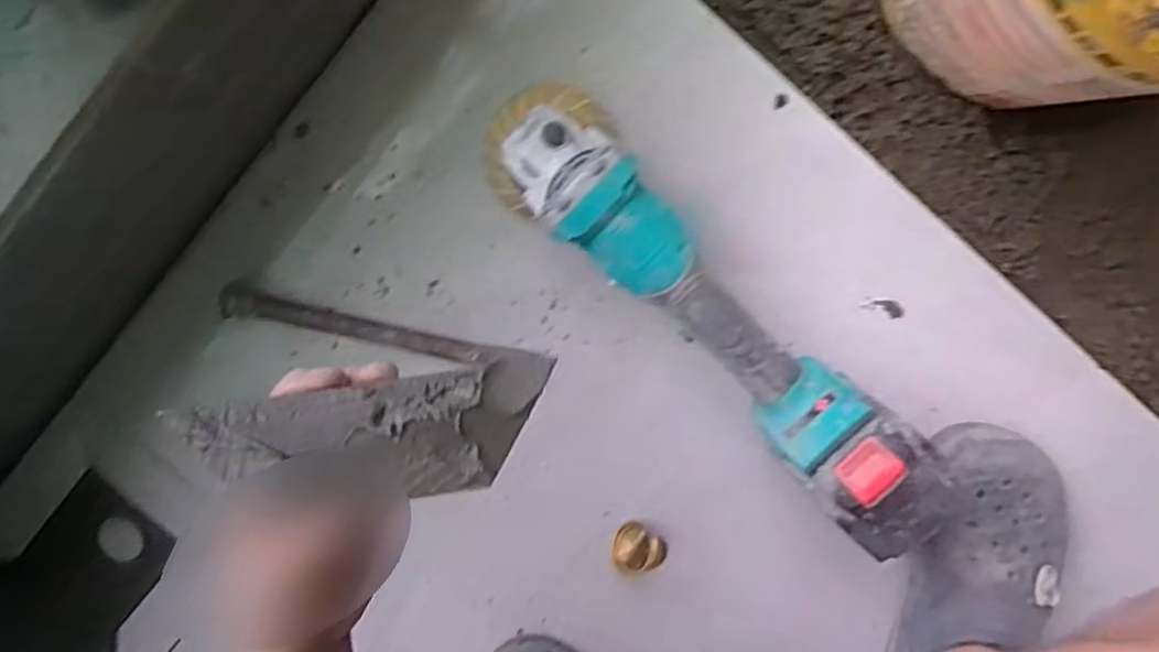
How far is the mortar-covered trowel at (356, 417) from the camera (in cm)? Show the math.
Opposite edges: (171, 453), (545, 383)
Actual size: about 17.0 cm
Apparent size = sqrt((545 - 171)^2 + (453 - 383)^2) = 380 px
Focal length: about 740 px
Distance = focal length * actual size / apparent size = 740 * 17.0 / 380 = 33.1 cm
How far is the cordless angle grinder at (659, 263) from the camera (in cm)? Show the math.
Opposite edges: (505, 106), (932, 537)
Actual size: about 40.5 cm
Apparent size = sqrt((932 - 505)^2 + (537 - 106)^2) = 607 px
Distance = focal length * actual size / apparent size = 740 * 40.5 / 607 = 49.4 cm
